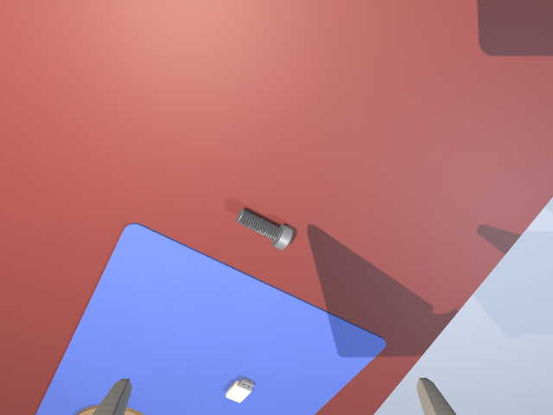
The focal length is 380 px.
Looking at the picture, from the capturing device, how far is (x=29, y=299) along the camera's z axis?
351mm

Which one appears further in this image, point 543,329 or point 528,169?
point 543,329

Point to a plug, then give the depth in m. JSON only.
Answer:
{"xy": [239, 390], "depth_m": 0.396}

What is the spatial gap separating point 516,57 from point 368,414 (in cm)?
37.8

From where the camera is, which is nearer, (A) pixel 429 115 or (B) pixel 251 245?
(A) pixel 429 115

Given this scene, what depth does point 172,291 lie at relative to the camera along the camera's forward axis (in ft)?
1.122

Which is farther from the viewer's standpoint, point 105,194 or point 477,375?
point 477,375

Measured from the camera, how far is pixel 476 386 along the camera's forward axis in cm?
165.3

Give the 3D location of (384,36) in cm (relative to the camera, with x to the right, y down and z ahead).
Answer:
(6.8, -10.8, 24.2)

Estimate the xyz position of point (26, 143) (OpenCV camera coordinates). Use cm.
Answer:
(-18.2, -4.6, 27.9)

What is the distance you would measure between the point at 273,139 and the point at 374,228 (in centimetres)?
11.1

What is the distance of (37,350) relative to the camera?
384 mm

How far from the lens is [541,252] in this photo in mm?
1311

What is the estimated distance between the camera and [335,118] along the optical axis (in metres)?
0.268

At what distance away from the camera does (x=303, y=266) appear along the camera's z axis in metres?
0.330

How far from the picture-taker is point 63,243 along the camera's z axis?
1.052ft

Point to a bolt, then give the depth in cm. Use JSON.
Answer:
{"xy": [266, 229], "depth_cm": 29.6}

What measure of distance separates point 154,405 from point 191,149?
30.3 cm

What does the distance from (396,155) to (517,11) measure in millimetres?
111
